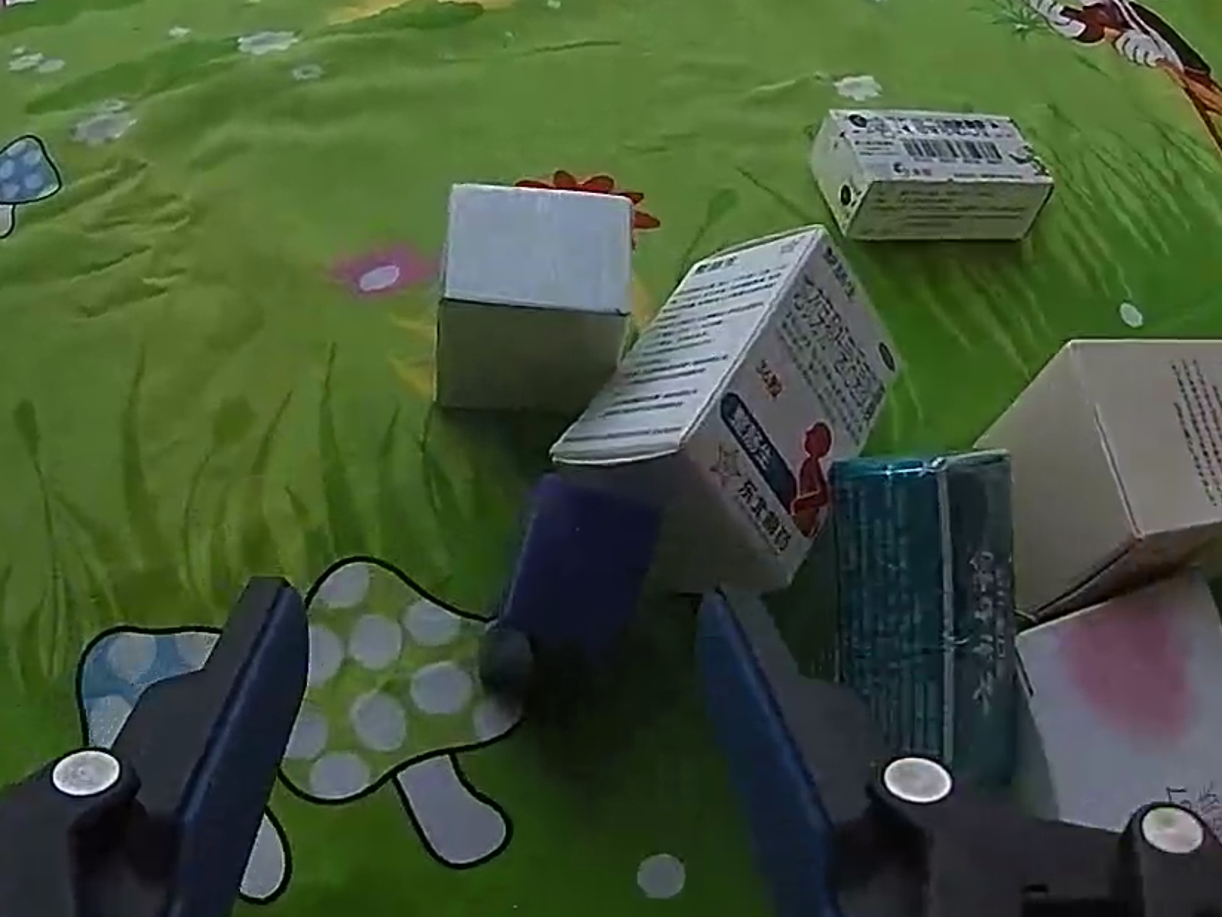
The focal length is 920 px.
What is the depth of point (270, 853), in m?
0.159
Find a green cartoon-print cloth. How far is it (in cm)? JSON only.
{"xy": [22, 119], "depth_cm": 27.3}
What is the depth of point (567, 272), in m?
0.190
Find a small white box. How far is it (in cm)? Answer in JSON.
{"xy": [533, 266], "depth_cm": 19.0}
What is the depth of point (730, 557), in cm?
16.7
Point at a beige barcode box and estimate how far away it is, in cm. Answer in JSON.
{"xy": [1160, 454], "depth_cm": 16.4}
